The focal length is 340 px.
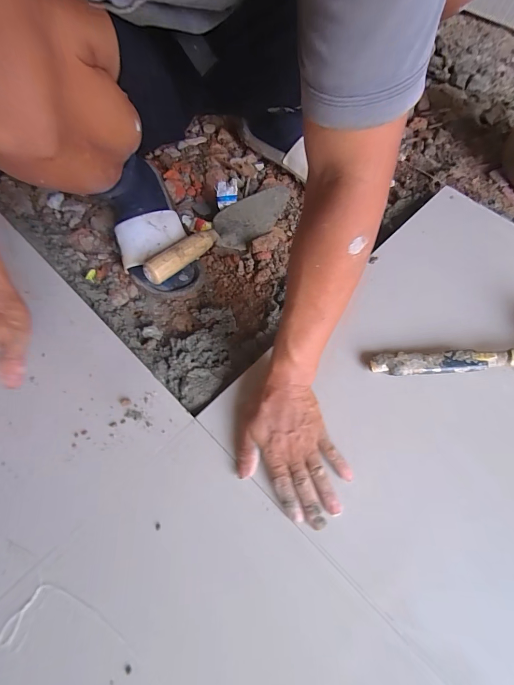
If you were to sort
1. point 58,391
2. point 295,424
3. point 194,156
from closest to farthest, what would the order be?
point 295,424 → point 58,391 → point 194,156

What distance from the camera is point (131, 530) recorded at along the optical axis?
1.148ft

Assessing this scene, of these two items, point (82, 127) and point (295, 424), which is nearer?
point (82, 127)

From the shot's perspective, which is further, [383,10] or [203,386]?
[203,386]

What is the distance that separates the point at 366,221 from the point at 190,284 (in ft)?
0.978

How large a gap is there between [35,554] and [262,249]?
1.583 feet

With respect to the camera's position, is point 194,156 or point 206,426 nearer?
point 206,426

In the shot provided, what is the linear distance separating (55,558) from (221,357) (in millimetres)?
281

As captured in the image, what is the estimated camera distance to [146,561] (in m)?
0.338

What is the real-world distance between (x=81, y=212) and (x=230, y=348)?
0.373m

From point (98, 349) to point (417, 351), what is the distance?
41.7 cm

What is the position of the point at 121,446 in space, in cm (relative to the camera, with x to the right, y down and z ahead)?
(-15.6, 12.0, 39.0)

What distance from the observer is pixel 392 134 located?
25.1 centimetres

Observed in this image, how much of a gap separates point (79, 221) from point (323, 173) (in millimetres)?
474

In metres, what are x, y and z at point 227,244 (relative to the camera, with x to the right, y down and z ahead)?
(-0.049, -0.163, 0.560)

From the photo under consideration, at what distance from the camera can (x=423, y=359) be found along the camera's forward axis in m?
0.429

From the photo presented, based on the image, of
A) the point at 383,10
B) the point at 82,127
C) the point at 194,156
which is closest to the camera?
the point at 383,10

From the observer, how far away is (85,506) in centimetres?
35.9

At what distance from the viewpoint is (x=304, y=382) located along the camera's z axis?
378 mm

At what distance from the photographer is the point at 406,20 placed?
0.644ft

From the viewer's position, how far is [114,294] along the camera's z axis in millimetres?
503

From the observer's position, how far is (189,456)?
15.33 inches

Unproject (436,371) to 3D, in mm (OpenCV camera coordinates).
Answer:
(228, 36, 426)
